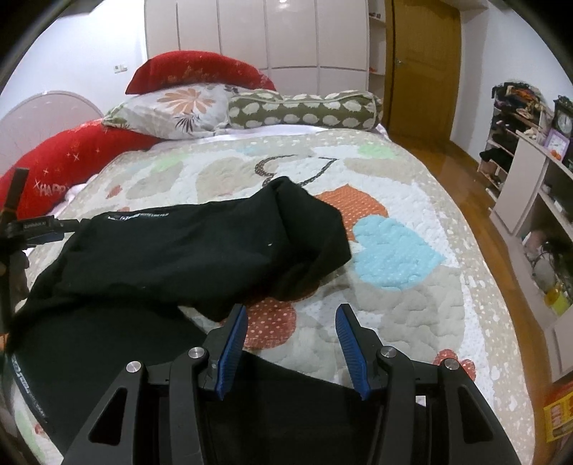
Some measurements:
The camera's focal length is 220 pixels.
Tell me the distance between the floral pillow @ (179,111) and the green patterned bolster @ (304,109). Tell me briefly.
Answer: They're about 35.7 cm apart.
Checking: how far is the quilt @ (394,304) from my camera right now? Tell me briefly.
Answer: Depth: 15.6 cm.
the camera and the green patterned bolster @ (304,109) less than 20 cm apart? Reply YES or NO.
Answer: NO.
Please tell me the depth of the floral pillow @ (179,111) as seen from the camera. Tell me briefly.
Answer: About 48.0 cm from the camera.
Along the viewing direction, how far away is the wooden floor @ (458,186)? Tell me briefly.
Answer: 142.4 cm, roughly.
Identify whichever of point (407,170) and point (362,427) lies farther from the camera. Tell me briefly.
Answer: Point (407,170) lies farther out.
